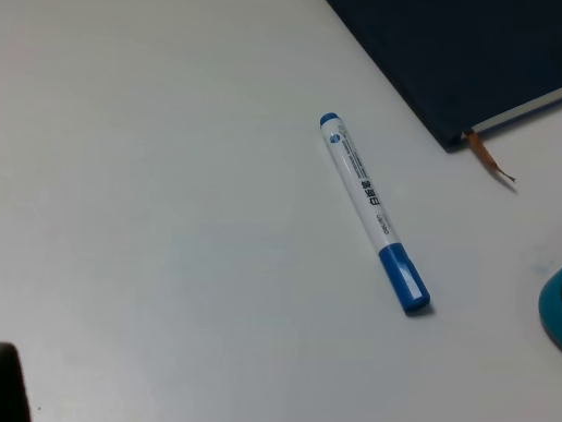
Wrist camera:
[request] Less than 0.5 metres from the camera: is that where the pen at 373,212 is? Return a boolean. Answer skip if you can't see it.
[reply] True
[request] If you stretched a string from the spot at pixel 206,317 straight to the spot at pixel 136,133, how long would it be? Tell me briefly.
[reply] About 0.141 metres, straight-line.
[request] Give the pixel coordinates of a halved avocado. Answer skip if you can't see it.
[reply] skip
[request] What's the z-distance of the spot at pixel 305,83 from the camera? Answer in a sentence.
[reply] The camera is 0.466 metres from the spot at pixel 305,83.
